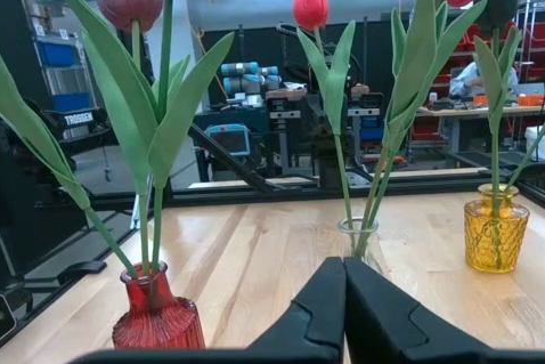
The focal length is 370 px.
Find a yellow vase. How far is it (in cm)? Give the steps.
Pixel: (494, 232)
Edges: (497, 196), (497, 272)
Apparent size = 272 - 196 = 76 px
Real size ≈ 9.2 cm
Distance from the camera = focal length · real size / apparent size = 370 · 9.2 / 76 = 44.8 cm
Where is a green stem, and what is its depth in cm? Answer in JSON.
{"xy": [160, 189], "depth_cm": 23.0}
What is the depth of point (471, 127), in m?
3.258
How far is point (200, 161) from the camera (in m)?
2.921
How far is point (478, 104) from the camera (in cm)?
310.3
